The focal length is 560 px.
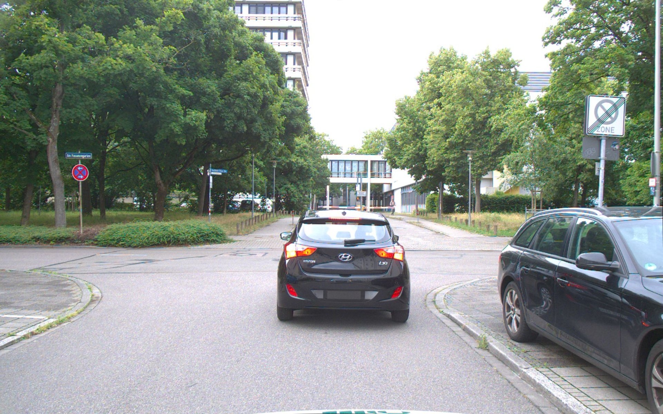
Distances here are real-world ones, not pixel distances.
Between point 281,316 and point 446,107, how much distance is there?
36.1 metres

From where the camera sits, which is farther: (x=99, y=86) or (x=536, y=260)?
(x=99, y=86)

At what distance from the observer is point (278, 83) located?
106 feet

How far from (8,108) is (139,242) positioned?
6.93 metres

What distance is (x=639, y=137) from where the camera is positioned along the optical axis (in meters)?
33.8

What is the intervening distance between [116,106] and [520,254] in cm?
2464

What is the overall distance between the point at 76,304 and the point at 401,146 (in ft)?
130

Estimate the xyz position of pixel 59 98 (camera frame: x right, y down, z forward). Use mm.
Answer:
(-10929, -3949, 22009)

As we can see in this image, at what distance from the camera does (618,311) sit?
13.7 feet

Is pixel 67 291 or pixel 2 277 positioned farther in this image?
pixel 2 277

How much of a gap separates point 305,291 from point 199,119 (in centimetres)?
1880

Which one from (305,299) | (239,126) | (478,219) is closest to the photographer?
(305,299)

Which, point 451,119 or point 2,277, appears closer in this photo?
point 2,277

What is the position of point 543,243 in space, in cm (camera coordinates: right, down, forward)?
(219, 40, 593)

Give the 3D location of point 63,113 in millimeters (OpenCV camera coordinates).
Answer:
(-10734, -3390, 21906)

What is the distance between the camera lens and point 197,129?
959 inches

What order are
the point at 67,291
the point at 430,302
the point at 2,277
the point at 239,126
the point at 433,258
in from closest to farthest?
the point at 430,302 < the point at 67,291 < the point at 2,277 < the point at 433,258 < the point at 239,126

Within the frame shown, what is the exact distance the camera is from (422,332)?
6.94m

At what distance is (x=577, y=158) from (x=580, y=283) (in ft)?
119

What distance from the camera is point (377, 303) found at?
691 centimetres

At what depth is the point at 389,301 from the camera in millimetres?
6886

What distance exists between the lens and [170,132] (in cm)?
2410

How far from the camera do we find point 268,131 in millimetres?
27677
